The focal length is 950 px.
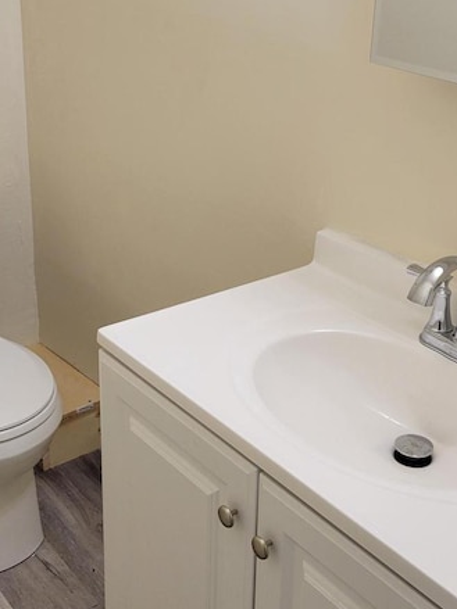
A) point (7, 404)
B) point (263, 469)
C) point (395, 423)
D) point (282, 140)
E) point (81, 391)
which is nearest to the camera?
point (263, 469)

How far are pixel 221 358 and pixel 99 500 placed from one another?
1.15 metres

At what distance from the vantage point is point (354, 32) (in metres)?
1.50

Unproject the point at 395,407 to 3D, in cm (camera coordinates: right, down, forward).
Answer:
(25, 15, 140)

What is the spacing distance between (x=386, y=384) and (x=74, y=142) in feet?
4.02

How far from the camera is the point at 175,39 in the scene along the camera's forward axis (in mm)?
1884

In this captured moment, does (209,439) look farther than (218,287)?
No

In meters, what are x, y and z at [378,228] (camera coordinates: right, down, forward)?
(0.25, -0.13, 1.57)

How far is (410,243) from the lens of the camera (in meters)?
1.52

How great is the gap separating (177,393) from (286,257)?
58 cm

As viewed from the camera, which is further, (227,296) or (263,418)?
(227,296)

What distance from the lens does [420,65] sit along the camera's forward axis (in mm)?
1339

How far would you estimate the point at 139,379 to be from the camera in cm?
136

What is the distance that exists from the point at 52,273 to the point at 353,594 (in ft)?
5.61

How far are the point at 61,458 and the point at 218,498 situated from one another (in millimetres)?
1326

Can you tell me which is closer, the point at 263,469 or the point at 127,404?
the point at 263,469

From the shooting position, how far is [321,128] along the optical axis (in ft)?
5.31

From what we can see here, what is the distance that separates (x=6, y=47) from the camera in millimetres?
2427

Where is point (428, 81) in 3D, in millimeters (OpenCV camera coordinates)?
(303, -338, 1408)

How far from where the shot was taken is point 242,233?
1861 millimetres

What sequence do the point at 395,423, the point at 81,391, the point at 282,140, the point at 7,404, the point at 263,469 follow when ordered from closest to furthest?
the point at 263,469 < the point at 395,423 < the point at 282,140 < the point at 7,404 < the point at 81,391

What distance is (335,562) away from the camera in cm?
109

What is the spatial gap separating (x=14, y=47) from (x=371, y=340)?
4.79 feet
